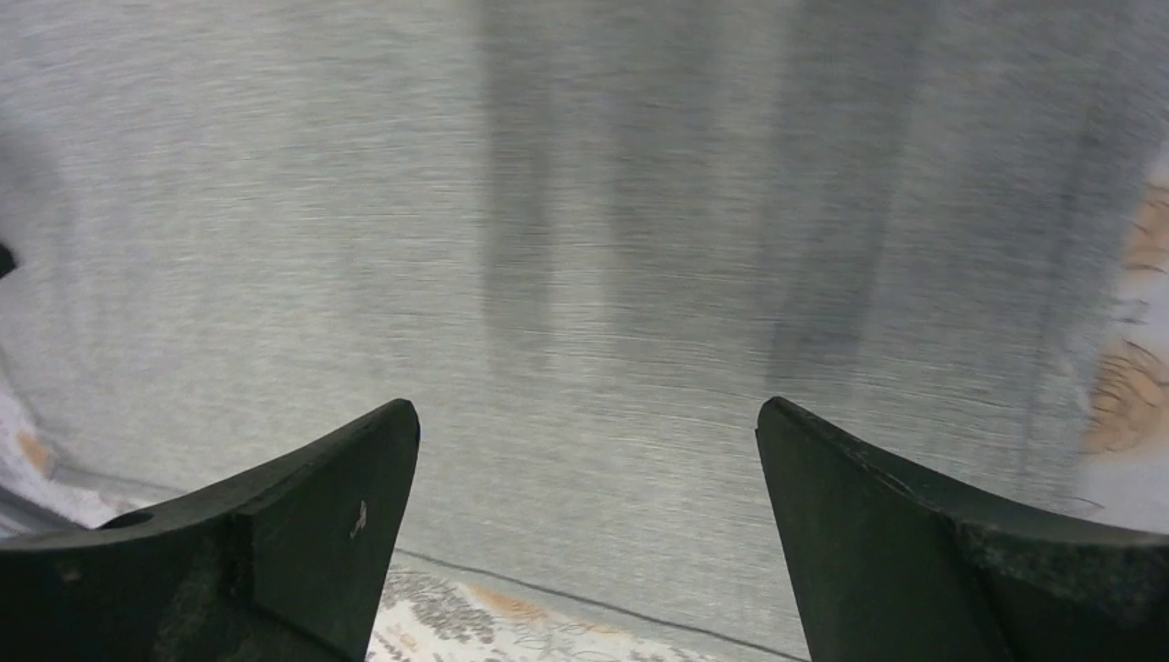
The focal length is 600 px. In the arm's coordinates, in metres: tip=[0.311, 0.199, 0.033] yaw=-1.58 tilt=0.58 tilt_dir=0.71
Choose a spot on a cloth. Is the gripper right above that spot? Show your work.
Cloth: pixel (578, 219)
Going straight down, the gripper lands at: (630, 357)
Offset right in the picture ≈ -0.015 m
Offset up in the picture ≈ 0.040 m
Picture right, in the arm's axes = (cos(yaw), sin(yaw)) = (cos(-1.58), sin(-1.58)) = (-0.009, -1.000)
Picture up, in the arm's axes = (-sin(yaw), cos(yaw)) = (1.000, -0.009)
Move = offset right × picture right + offset up × picture up = -0.015 × (-0.009, -1.000) + 0.040 × (1.000, -0.009) = (0.040, 0.015) m
New position = tip + move = (0.311, 0.199) + (0.040, 0.015) = (0.351, 0.214) m
Length of the move = √(0.040² + 0.015²) = 0.043 m
Lined up (within 0.02 m)? 0.043 ≥ 0.02, so no
